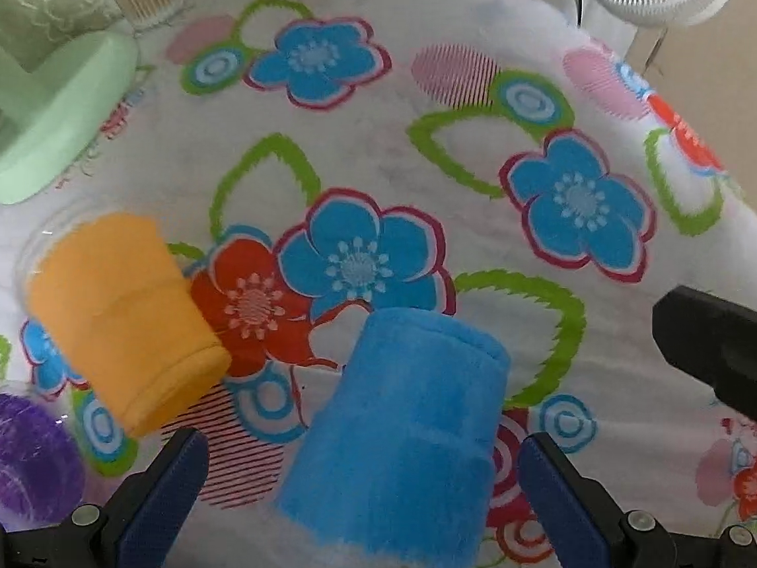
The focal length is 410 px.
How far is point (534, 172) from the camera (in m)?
0.177
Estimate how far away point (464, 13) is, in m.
0.209
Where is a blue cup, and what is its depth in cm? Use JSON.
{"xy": [391, 473], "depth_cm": 9.7}
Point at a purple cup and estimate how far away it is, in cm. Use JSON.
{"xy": [39, 493], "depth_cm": 13.0}
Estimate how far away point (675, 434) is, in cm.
14.1
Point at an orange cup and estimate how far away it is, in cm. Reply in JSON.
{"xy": [109, 294], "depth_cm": 12.3}
